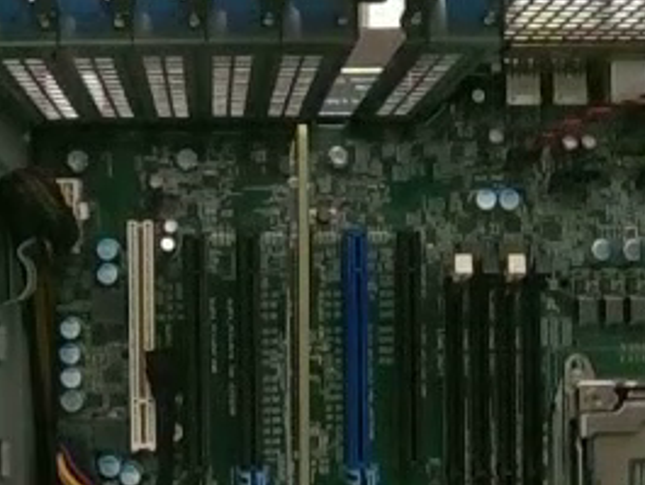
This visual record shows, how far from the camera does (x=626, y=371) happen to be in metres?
0.387

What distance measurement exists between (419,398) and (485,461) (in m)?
0.036

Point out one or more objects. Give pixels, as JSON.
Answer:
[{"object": "ram", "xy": [305, 371]}]

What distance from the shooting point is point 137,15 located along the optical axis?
0.265m

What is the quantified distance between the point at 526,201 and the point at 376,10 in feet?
0.457

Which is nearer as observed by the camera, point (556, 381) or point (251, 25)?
point (251, 25)

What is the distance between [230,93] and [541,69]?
12.6 cm

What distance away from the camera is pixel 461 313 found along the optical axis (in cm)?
37.9

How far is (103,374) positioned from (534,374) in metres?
0.168

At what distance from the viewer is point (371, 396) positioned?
1.227 ft

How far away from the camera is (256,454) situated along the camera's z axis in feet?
1.192

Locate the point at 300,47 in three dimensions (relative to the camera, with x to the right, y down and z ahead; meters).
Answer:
(-0.007, -0.055, 0.278)

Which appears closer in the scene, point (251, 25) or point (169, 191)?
point (251, 25)

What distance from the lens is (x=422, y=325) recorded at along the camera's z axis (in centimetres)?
37.8

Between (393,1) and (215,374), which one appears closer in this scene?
(393,1)

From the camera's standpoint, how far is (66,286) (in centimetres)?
36.6

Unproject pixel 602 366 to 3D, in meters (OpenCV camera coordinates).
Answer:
(0.111, 0.050, 0.386)

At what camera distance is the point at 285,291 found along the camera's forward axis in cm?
37.5
